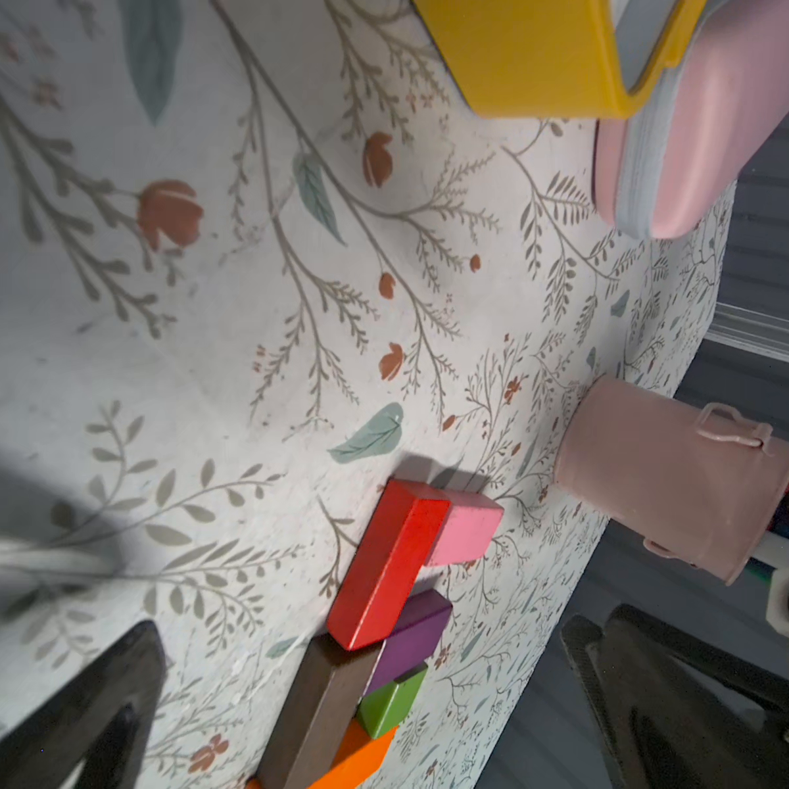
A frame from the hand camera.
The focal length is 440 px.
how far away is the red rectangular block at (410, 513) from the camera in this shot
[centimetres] 15.8 centimetres.
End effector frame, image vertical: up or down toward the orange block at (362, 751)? Down.
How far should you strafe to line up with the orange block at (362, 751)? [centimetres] Left by 1.1 centimetres.
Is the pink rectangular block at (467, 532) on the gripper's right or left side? Right.
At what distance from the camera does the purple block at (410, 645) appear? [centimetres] 20.4 centimetres.
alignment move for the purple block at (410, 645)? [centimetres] Right by 1.1 centimetres and down by 10.1 centimetres.
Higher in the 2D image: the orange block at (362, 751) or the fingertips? The fingertips.
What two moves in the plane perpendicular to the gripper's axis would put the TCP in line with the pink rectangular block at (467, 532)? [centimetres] Right by 3.7 centimetres and down by 5.5 centimetres.
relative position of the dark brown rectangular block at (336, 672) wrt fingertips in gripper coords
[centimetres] Left by 1.8 centimetres, down by 6.9 centimetres and forward by 3.9 centimetres.
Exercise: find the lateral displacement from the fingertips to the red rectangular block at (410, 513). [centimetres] Right by 0.9 centimetres.
